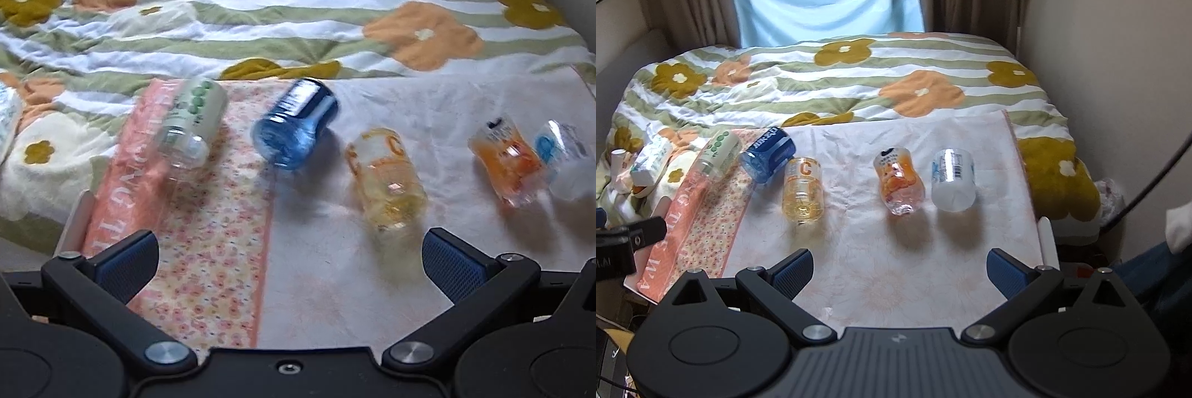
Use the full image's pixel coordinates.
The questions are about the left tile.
the blue cup at [296, 124] width (real): 0.059 m
approx. length of the blue cup at [296, 124]: 0.100 m
farther from viewpoint the flowered bed quilt at [243, 13] vs the pink floral cloth at [210, 248]: the flowered bed quilt
